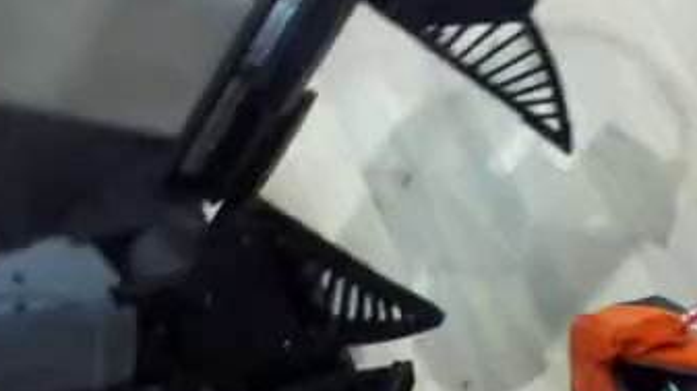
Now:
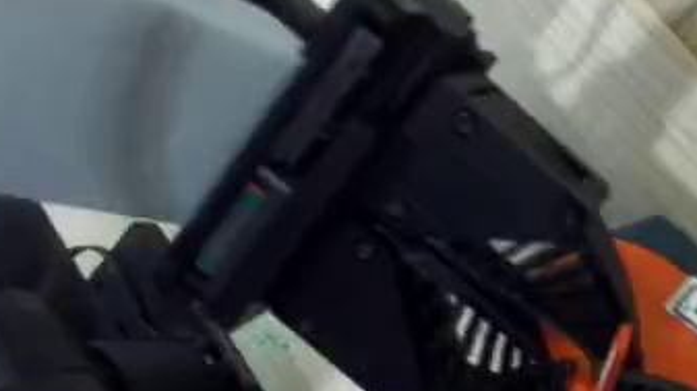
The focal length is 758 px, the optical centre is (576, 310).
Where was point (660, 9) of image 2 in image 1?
out of view
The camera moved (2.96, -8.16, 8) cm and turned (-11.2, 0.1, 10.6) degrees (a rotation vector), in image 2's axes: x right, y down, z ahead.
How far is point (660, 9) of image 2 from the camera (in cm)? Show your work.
Match in image 1: out of view, so can't triangulate
Depth by eye ≈ 32.9 cm
